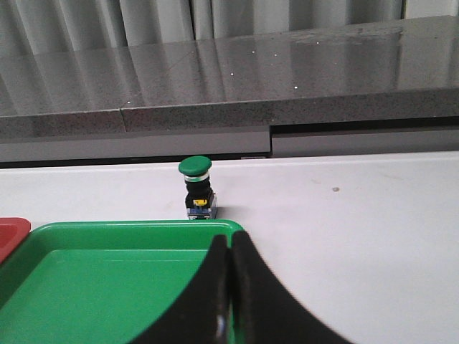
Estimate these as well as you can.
Query: In order to align with the green button at (197,186), should the arm translate left or right?
1: left 2: right
Result: 1: left
Query: Along the gripper's pointing direction, would the green button at (197,186) lie beyond a 0.19 m advance?
1: Yes 2: No
Result: 1: Yes
